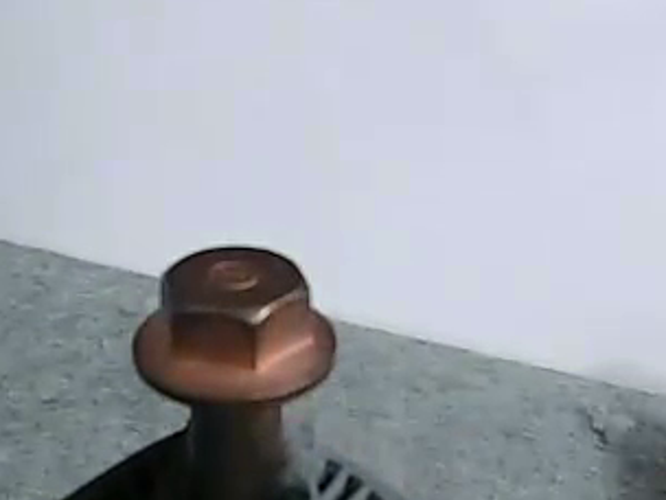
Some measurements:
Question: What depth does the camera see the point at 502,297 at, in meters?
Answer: 0.487 meters

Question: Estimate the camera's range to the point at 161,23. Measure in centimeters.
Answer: 43.5 centimeters

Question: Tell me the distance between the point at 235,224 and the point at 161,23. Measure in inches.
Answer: 3.9 inches

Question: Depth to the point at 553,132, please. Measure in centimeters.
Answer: 45.6 centimeters

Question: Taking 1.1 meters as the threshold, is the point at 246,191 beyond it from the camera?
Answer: No

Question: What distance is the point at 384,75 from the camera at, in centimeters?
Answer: 44.5 centimeters

